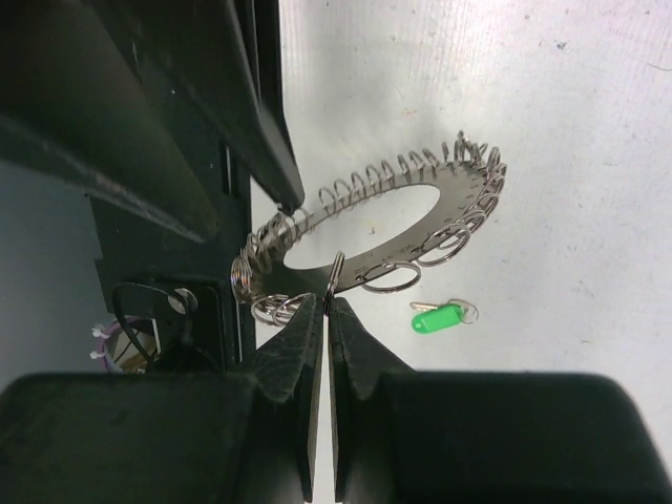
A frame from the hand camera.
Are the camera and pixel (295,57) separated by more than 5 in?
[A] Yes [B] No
A
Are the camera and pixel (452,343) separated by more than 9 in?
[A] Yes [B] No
A
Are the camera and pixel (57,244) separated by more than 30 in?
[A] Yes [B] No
B
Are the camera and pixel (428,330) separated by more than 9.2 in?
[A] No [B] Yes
B
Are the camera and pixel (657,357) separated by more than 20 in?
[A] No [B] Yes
A
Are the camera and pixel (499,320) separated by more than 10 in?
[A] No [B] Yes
B
